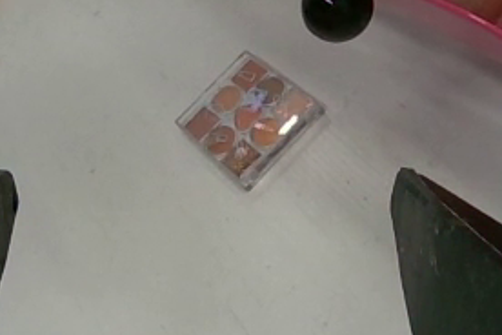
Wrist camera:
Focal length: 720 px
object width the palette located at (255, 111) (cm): 6.7
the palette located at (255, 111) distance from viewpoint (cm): 43.0
